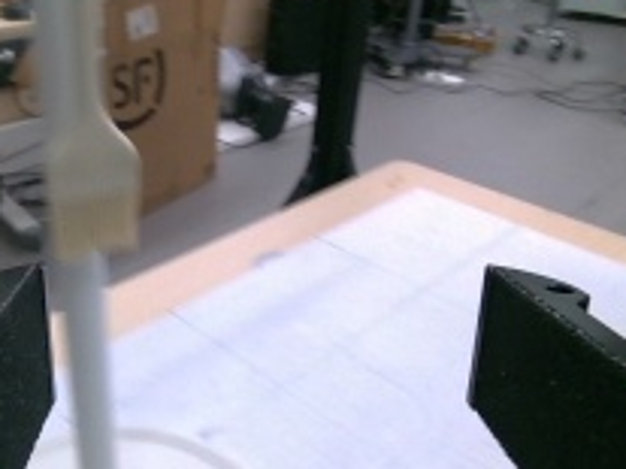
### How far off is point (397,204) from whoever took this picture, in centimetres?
About 81.3 cm from the camera.

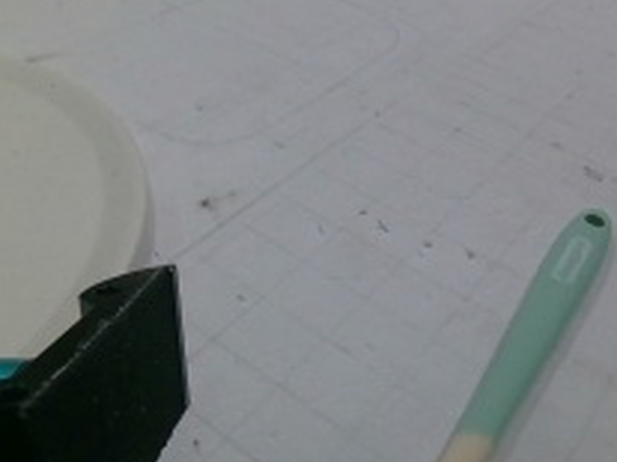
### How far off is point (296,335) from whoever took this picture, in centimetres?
About 18.1 cm from the camera.

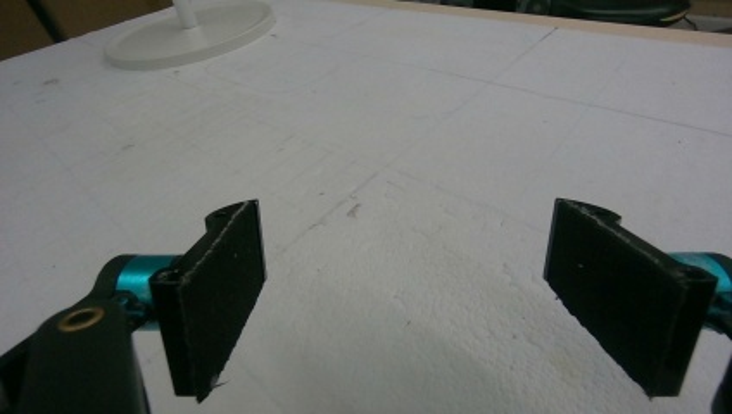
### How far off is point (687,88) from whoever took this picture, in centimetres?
About 24.2 cm from the camera.

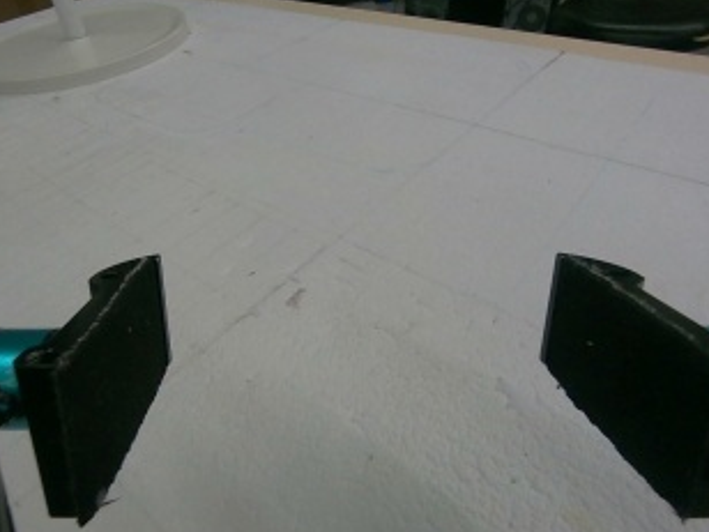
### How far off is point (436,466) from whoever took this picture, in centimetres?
About 14.4 cm from the camera.

